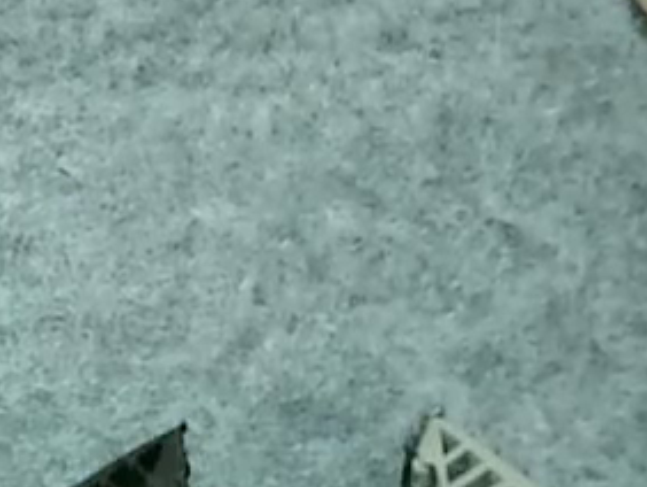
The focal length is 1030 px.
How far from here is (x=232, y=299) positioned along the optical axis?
0.130 m

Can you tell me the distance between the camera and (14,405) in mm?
130

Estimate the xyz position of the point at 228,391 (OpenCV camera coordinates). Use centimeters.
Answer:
(-1.2, 1.9, 12.8)

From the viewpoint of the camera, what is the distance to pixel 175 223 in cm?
13.2

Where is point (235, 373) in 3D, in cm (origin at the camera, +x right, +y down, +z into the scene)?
(-1.1, 1.6, 12.9)

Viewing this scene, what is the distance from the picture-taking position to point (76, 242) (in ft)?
0.434

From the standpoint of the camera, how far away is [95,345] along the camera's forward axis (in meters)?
0.130

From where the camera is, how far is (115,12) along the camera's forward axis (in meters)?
0.136

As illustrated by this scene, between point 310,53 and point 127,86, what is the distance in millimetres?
24

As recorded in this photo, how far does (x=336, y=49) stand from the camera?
134mm

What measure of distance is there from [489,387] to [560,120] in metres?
0.034

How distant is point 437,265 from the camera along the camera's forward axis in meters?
0.129

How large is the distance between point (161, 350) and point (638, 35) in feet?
0.230

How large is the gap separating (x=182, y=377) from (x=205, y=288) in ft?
0.038

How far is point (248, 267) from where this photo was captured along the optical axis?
13.0 centimetres

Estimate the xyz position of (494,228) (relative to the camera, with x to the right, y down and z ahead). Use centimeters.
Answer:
(2.1, -0.2, 12.9)
